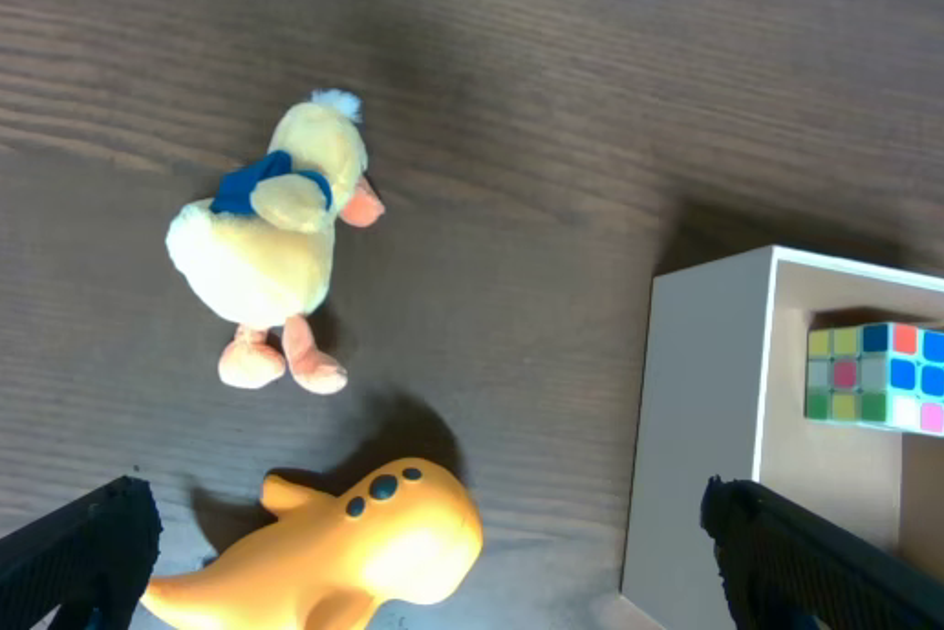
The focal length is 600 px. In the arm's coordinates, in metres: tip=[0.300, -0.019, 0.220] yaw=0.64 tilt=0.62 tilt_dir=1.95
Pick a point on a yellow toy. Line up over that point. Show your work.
Yellow toy: pixel (374, 546)
Where the gripper would land: (346, 424)
Offset right in the picture ≈ 0.011 m
Offset up in the picture ≈ -0.049 m
Picture right, in the arm's axes = (cos(yaw), sin(yaw)) = (cos(0.64), sin(0.64)) = (0.802, 0.597)
Picture up, in the arm's axes = (-sin(yaw), cos(yaw)) = (-0.597, 0.802)
Move = offset right × picture right + offset up × picture up = 0.011 × (0.802, 0.597) + (-0.049) × (-0.597, 0.802) = (0.038, -0.033) m
Goal = tip + move = (0.300, -0.019) + (0.038, -0.033) = (0.338, -0.052) m
Length of the move = √(0.038² + (-0.033)²) = 0.050 m
Lined up before the move (within 0.02 m)? 0.050 ≥ 0.02, so no
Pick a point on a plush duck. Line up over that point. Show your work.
Plush duck: pixel (251, 237)
Where the gripper would land: (346, 424)
Offset right in the picture ≈ -0.047 m
Offset up in the picture ≈ 0.085 m
Picture right, in the arm's axes = (cos(yaw), sin(yaw)) = (cos(0.64), sin(0.64)) = (0.802, 0.597)
Picture up, in the arm's axes = (-sin(yaw), cos(yaw)) = (-0.597, 0.802)
Move = offset right × picture right + offset up × picture up = -0.047 × (0.802, 0.597) + 0.085 × (-0.597, 0.802) = (-0.088, 0.040) m
Goal = tip + move = (0.300, -0.019) + (-0.088, 0.040) = (0.212, 0.021) m
Length of the move = √((-0.088)² + 0.040²) = 0.097 m
Lined up before the move (within 0.02 m)? 0.097 ≥ 0.02, so no
